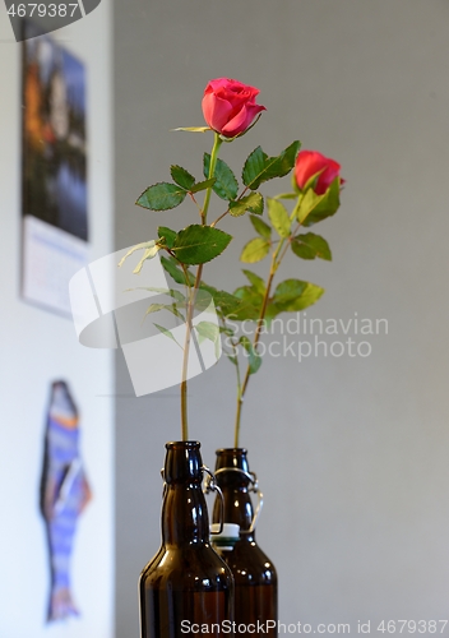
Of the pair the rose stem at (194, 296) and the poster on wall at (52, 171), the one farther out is the poster on wall.
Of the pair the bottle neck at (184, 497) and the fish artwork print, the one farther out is the fish artwork print.
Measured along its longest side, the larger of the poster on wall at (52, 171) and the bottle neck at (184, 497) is the poster on wall.
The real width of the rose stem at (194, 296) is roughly 0.4cm.
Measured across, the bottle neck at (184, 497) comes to 3.2cm.
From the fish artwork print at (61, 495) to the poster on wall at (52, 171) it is 42.5cm.
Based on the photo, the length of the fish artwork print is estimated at 30.8cm.
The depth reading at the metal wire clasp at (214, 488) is 92.1cm.
